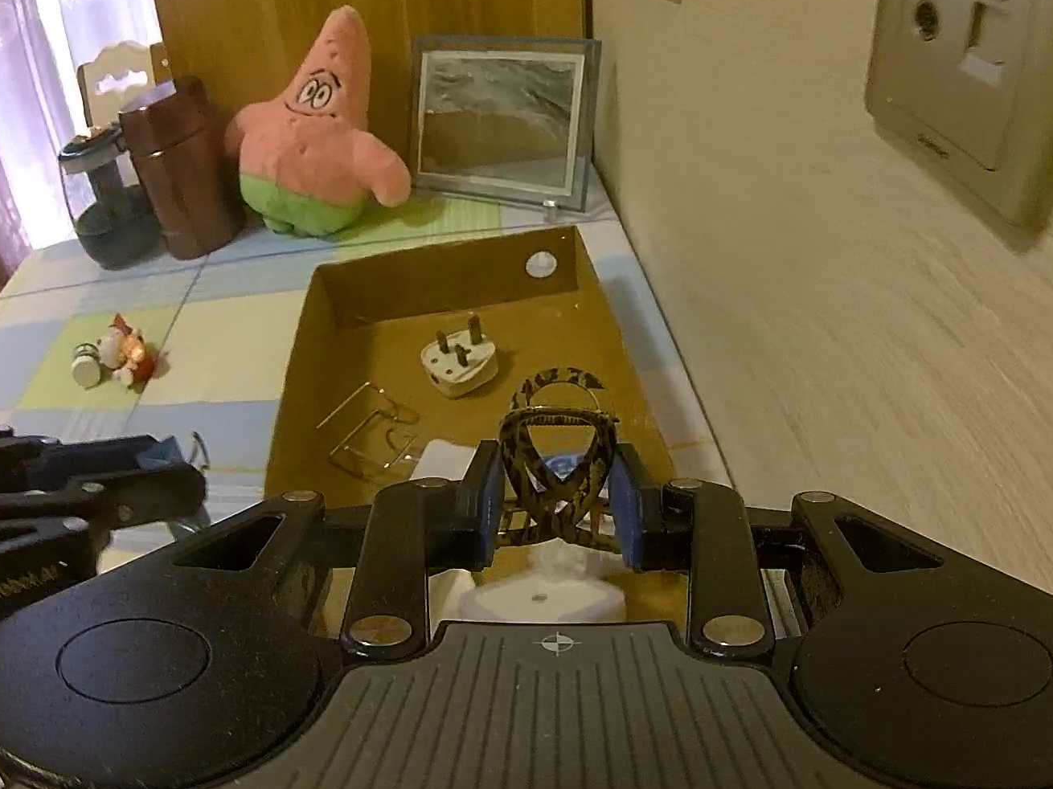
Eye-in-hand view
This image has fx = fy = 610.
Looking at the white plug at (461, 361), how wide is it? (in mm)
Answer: Maybe 52 mm.
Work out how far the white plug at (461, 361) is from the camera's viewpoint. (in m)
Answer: Roughly 0.416 m.
